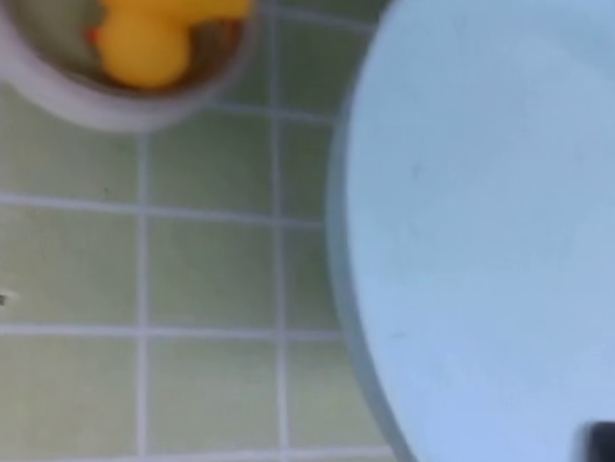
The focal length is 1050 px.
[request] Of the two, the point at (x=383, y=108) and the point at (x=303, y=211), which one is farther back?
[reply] The point at (x=303, y=211)
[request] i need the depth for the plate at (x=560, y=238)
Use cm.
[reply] Roughly 31.5 centimetres
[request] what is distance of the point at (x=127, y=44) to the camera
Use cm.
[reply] Roughly 34.1 centimetres
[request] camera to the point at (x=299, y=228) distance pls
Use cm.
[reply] Roughly 37.8 centimetres
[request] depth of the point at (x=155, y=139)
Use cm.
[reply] Roughly 35.8 centimetres
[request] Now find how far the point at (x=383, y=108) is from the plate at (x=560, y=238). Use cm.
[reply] Roughly 7.5 centimetres
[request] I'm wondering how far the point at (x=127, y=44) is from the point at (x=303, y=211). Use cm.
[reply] Roughly 8.7 centimetres
